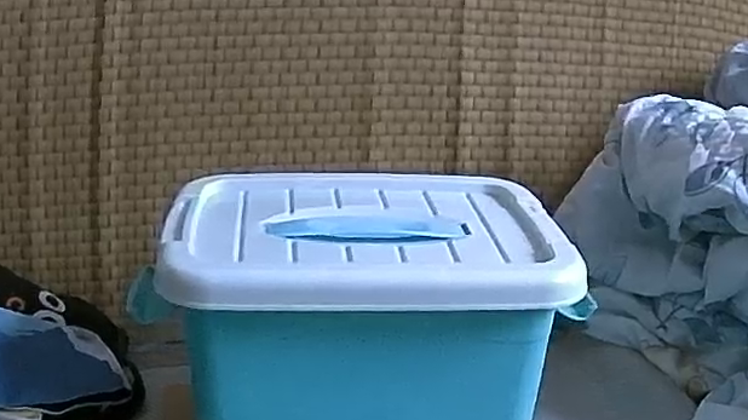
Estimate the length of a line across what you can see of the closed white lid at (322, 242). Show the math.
Actual span ≈ 25.7 cm
Opposite edges: (160, 242), (570, 242)
Span in the image = 570 − 160 = 410 px
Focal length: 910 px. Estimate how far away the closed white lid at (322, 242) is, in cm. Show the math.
Distance = focal length × actual span ÷ span in the image = 910 × 25.7 ÷ 410 = 57.0 cm
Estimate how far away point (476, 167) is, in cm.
83.6
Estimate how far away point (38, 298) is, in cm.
73.3
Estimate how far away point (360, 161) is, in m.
0.826
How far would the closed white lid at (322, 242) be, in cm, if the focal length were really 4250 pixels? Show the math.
Distance = focal length × actual span ÷ span in the image = 4250 × 25.7 ÷ 410 = 266.4 cm
